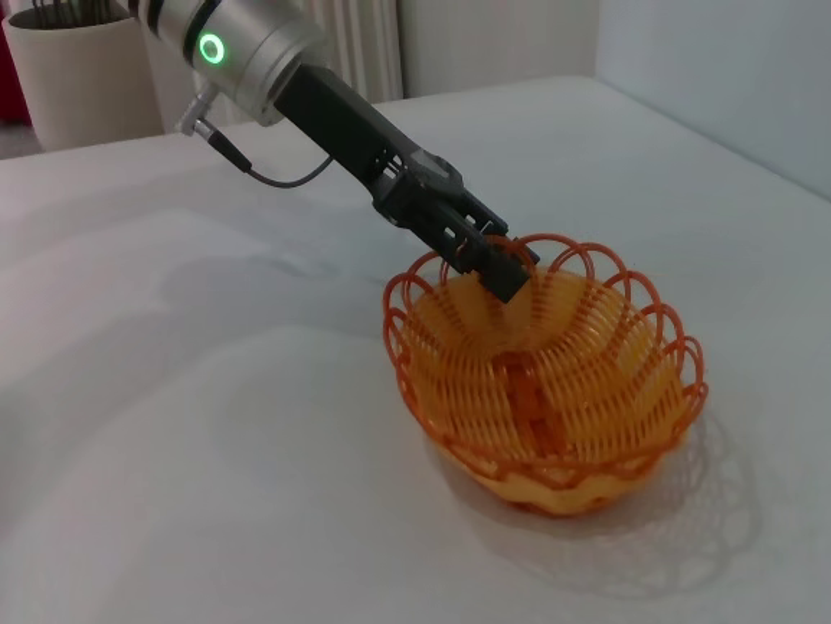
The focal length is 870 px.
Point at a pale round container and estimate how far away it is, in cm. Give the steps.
Location: (79, 74)
Opposite edges: (20, 84), (146, 56)
Size in the image = sqrt((146 - 20)^2 + (84 - 56)^2) = 129 px
True size: about 27.5 cm
Depth = focal length * true size / size in the image = 870 * 27.5 / 129 = 185.5 cm
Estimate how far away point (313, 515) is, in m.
0.350
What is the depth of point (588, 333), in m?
0.418
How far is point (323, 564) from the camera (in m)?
0.328
